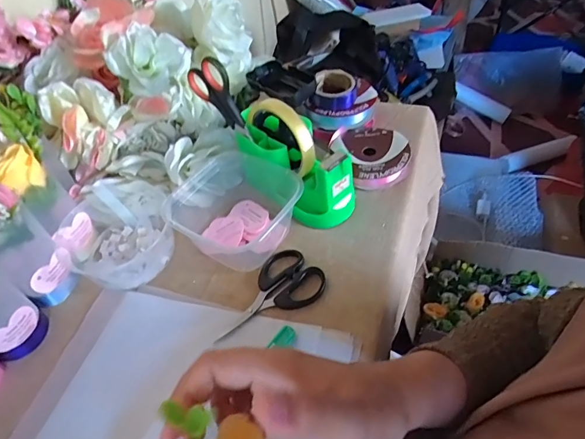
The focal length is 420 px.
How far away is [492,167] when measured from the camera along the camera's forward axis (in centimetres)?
119.2

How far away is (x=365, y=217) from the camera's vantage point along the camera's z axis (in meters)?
0.454

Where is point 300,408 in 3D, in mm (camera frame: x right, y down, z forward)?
(4, 81, 179)

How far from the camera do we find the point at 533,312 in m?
0.362

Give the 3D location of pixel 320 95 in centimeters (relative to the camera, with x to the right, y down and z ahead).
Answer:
(3.6, -15.7, 52.1)

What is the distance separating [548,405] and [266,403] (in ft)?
0.532

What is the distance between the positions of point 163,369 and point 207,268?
0.109m

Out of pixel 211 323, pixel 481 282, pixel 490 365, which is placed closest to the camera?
pixel 490 365

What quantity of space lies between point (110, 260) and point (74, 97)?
0.604 ft

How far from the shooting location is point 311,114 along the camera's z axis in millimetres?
529

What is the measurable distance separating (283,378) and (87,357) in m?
0.248

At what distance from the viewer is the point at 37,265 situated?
402 millimetres

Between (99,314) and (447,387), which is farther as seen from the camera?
(99,314)

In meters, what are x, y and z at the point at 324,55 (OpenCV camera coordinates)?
(0.073, -0.368, 0.925)

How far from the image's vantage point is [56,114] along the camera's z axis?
0.446 meters

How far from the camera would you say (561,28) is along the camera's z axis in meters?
1.796

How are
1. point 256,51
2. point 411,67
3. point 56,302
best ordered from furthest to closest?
1. point 256,51
2. point 411,67
3. point 56,302

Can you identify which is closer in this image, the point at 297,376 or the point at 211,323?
the point at 297,376

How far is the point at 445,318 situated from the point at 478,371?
21.28 inches

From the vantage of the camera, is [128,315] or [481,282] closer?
[128,315]

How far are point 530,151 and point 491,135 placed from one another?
0.222 m

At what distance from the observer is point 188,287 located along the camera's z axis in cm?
42.1

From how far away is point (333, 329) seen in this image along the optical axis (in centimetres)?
36.8
